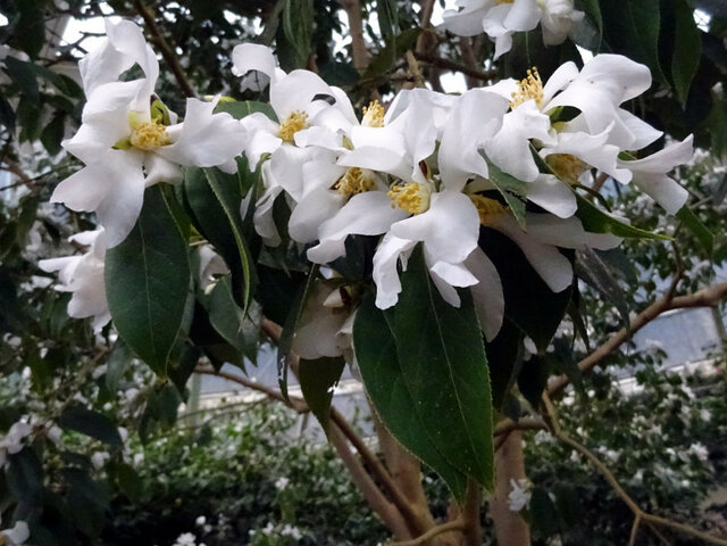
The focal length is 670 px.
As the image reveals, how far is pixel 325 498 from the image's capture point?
223cm

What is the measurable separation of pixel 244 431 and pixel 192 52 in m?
1.65

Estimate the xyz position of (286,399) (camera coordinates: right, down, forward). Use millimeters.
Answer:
(-53, 88, 463)

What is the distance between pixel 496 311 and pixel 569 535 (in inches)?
66.4

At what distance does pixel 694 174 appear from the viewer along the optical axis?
6.30 ft

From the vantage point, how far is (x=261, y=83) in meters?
0.79

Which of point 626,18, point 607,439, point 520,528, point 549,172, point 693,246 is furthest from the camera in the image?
point 607,439

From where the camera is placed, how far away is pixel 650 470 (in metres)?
1.96

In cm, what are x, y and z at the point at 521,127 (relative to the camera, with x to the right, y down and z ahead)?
(7, -6, 28)

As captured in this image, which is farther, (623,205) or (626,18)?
(623,205)

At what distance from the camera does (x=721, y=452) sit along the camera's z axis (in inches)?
84.3

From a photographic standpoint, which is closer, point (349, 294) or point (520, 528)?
point (349, 294)

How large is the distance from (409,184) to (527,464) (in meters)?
1.87

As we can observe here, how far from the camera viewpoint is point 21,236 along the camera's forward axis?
3.76ft

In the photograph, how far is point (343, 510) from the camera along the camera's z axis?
7.23 ft

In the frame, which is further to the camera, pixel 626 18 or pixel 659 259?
pixel 659 259

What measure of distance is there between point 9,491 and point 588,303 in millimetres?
1477

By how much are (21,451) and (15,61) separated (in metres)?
0.62

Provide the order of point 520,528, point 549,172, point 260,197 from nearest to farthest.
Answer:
point 549,172, point 260,197, point 520,528

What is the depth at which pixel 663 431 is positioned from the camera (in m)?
2.09

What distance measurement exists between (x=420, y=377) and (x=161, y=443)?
2.79 m

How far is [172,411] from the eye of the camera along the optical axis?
4.19ft

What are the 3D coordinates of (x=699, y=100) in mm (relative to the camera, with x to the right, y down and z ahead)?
(316, -162, 631)
